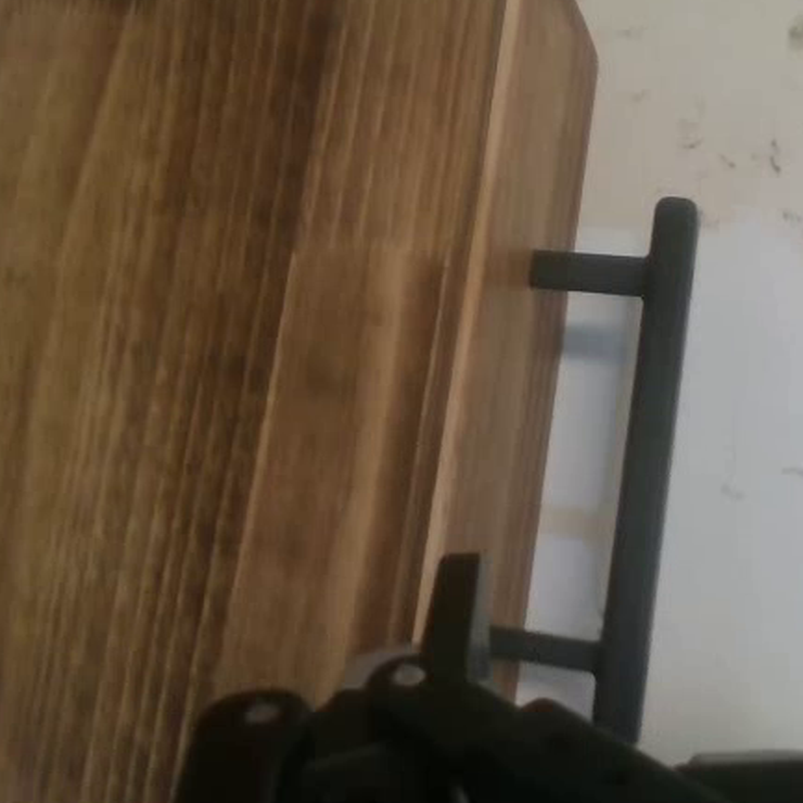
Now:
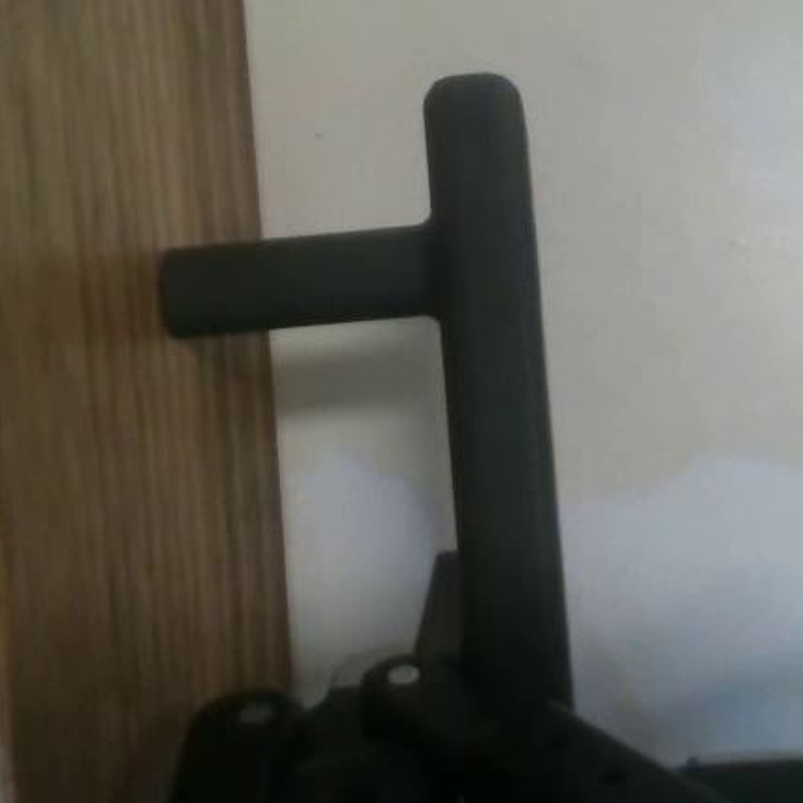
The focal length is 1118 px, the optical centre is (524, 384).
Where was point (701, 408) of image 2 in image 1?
out of view
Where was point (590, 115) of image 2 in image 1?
out of view
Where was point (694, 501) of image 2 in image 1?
out of view
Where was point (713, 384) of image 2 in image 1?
out of view
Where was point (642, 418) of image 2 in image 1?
out of view
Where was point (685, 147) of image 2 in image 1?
out of view
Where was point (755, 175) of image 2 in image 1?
out of view
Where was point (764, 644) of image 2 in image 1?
out of view
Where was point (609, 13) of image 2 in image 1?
out of view
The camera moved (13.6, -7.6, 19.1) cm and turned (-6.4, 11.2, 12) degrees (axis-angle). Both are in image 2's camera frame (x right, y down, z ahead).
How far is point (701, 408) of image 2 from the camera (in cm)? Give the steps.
Same point in image 1: out of view, so can't triangulate
Depth ≈ 22.7 cm
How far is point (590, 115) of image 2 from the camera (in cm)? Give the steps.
Same point in image 1: out of view, so can't triangulate
Depth ≈ 23.1 cm
